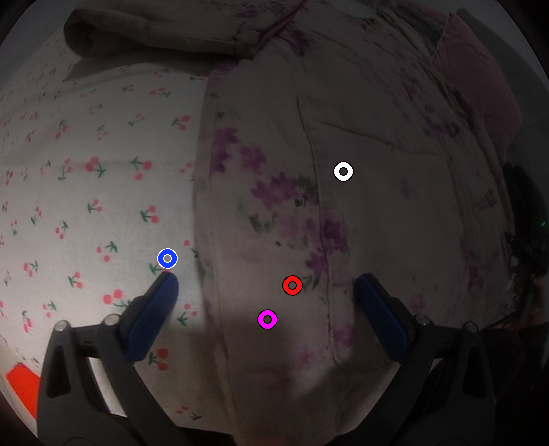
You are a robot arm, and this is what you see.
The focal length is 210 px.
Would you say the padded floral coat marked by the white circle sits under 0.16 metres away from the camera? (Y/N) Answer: Y
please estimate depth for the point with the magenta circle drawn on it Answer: 0.085 metres
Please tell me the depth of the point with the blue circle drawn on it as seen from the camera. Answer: 0.093 metres
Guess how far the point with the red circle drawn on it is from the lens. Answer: 0.092 metres
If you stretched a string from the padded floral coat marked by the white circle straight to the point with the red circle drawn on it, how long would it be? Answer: 0.071 metres
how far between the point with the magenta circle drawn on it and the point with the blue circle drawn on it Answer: 0.054 metres
